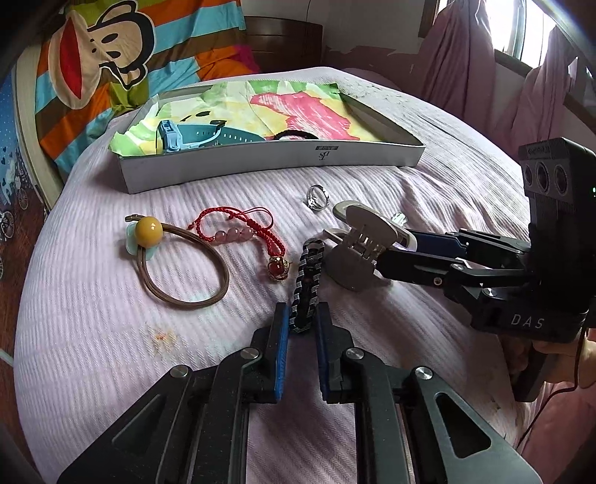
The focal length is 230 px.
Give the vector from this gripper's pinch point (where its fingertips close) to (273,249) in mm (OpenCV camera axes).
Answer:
(-15, -36, 6)

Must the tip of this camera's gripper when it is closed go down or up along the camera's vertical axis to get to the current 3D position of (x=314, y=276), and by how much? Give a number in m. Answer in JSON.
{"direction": "up", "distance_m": 0.020}

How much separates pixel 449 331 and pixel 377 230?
0.084 metres

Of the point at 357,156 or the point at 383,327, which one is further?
the point at 357,156

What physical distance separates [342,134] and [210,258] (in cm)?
25.3

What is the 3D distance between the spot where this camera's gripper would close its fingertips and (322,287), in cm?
1.9

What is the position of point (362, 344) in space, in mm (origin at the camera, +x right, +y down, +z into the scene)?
(32, 48, 107)

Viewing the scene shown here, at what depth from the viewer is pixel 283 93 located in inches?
13.05

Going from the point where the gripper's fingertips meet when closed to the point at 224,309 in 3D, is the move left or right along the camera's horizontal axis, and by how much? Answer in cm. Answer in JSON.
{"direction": "left", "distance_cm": 3.7}

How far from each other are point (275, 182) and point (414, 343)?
0.518 feet

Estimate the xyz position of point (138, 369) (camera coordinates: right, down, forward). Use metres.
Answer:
(-0.071, 0.052, 0.072)

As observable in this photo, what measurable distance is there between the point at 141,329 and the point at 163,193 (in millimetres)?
112

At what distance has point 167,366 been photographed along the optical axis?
0.260ft

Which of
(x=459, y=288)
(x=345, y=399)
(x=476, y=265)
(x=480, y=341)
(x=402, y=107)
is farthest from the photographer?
(x=402, y=107)

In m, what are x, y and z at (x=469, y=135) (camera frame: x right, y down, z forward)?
(0.360, -0.245, 0.338)

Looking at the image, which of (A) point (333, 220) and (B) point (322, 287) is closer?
(B) point (322, 287)

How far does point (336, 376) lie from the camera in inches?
2.72

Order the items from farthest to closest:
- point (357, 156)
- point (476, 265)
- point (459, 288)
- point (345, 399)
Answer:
point (357, 156), point (476, 265), point (459, 288), point (345, 399)

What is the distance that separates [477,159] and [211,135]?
41.1 cm

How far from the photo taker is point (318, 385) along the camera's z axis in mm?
91

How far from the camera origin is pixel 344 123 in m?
0.322

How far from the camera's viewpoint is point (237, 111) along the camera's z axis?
0.286 m

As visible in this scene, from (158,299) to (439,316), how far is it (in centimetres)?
16.6

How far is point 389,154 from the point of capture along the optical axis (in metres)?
0.230

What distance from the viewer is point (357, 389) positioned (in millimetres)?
64

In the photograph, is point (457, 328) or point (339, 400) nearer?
point (339, 400)

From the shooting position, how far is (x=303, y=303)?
115mm
